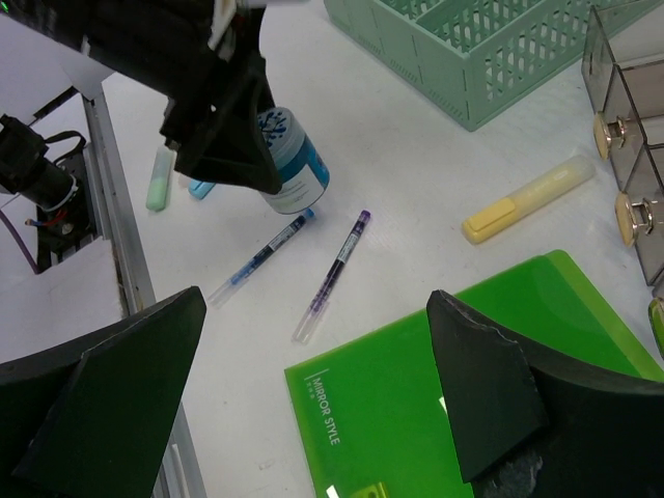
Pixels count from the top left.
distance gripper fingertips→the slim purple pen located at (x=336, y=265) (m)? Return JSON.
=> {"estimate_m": 0.234}
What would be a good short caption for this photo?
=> Robot gripper above a cluttered white table
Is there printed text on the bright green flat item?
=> Yes, it has white lettering printed on it.
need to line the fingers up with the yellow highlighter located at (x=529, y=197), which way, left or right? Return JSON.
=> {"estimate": "right"}
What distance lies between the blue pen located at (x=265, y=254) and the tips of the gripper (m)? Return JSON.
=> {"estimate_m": 0.280}
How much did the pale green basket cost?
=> Can't tell from the photo
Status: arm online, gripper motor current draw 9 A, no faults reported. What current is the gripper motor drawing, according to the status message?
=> 9 A
